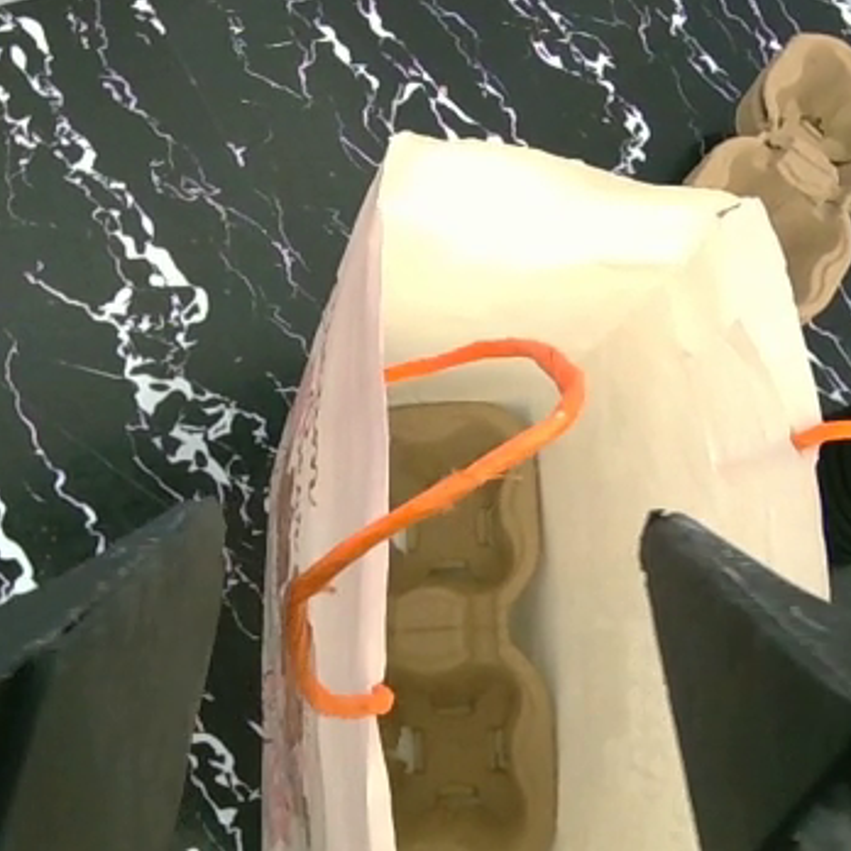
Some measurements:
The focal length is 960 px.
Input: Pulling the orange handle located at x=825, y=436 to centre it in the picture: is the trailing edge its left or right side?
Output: Right.
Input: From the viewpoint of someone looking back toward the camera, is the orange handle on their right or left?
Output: Left.
